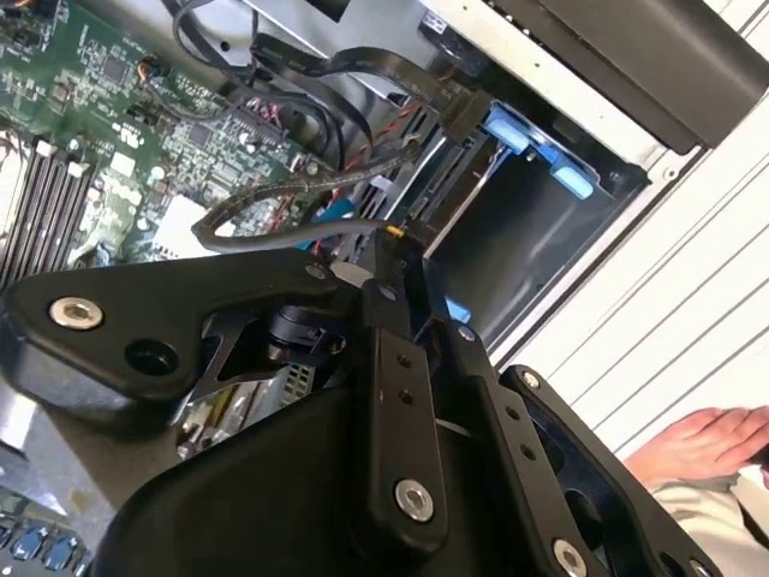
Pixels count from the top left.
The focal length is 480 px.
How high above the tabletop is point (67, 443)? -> 10.6 inches
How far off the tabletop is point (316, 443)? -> 10.2 inches
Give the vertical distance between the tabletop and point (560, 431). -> 9.3 inches
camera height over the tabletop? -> 12.4 inches
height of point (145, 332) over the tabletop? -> 10.0 inches
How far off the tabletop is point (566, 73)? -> 5.9 inches
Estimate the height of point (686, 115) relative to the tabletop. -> 6.0 inches
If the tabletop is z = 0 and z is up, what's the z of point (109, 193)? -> 0.0 inches
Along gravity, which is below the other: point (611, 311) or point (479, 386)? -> point (611, 311)
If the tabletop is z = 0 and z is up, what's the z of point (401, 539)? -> 10.9 inches
